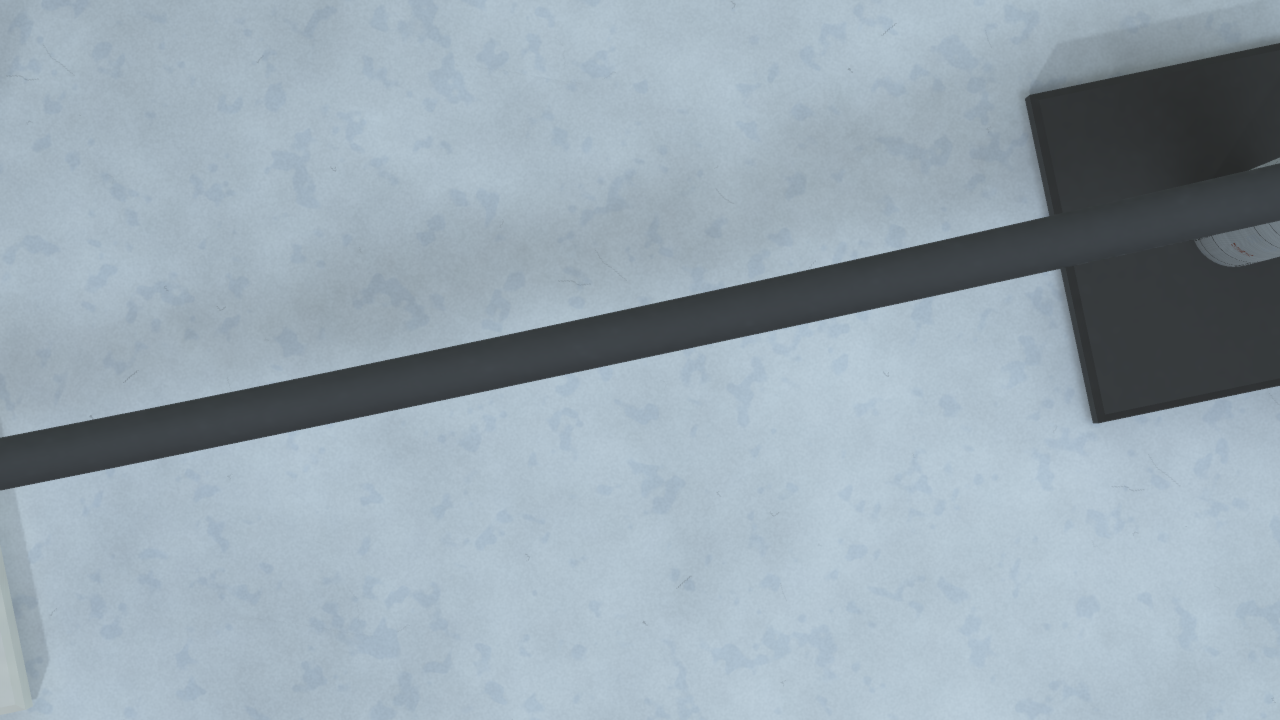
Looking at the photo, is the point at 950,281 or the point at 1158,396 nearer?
the point at 950,281

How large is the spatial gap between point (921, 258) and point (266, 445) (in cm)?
24.8

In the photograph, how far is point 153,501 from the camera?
92.0 centimetres

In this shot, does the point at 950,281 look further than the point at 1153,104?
No

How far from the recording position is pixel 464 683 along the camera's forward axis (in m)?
0.919

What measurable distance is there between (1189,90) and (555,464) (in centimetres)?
19.6

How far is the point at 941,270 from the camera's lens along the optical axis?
73.4 cm

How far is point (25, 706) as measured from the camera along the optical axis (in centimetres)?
90.7

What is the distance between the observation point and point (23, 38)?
3.025ft

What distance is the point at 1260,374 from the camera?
0.904 meters

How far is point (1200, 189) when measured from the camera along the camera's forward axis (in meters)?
0.706

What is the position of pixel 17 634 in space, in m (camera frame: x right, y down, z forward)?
(-0.167, 0.073, 0.916)

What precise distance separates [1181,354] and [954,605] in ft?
0.297

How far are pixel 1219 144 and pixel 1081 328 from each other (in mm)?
61

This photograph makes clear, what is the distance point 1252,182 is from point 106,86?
352mm

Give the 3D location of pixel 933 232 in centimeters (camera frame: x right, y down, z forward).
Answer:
(7.9, -3.4, 92.0)

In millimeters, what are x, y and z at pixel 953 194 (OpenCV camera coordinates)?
(84, -45, 921)

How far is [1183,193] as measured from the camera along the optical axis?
0.708 metres

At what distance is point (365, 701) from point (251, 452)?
74 mm

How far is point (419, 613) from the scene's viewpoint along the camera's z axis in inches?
36.18
